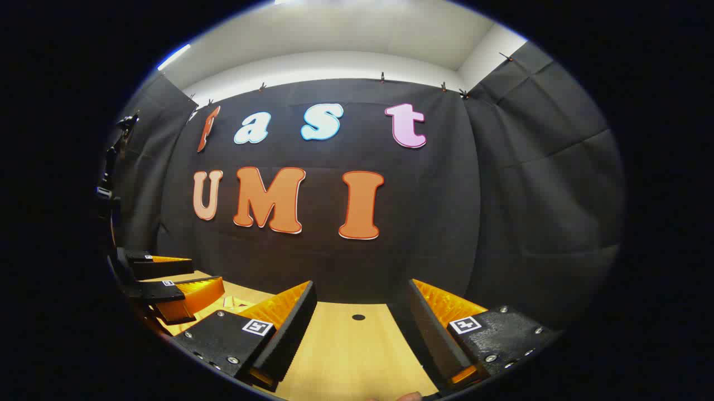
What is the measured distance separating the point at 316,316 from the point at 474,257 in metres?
0.71

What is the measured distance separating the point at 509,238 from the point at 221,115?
151.4cm

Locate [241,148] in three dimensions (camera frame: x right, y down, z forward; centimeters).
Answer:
(-57.5, -31.4, 70.6)

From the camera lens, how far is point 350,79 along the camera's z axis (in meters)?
0.73

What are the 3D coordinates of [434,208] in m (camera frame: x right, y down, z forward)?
(0.312, 0.016, 0.691)

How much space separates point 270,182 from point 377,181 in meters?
0.45

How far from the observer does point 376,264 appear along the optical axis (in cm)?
69.2

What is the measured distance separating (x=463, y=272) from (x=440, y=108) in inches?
35.22

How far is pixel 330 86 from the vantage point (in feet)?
2.38

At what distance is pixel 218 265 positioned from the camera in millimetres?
681

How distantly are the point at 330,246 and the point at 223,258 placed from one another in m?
0.59

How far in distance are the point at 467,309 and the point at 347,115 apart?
0.84 meters

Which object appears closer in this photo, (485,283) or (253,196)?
(485,283)

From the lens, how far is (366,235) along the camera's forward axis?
2.277 ft

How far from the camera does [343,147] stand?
0.71 meters

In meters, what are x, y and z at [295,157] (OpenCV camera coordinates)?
(-0.267, -0.229, 0.709)

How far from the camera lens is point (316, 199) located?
27.58 inches

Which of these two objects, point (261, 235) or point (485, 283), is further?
point (261, 235)

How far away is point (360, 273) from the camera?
0.69 m

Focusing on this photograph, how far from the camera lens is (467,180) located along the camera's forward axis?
662 mm
